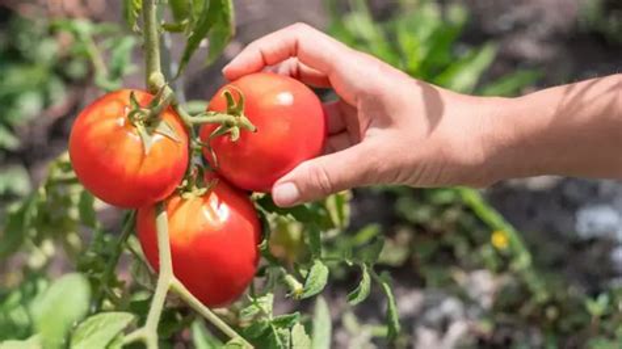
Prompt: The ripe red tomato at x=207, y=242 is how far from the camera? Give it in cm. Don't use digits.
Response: ninety-one centimetres

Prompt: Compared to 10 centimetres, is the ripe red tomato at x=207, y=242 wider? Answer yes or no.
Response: no

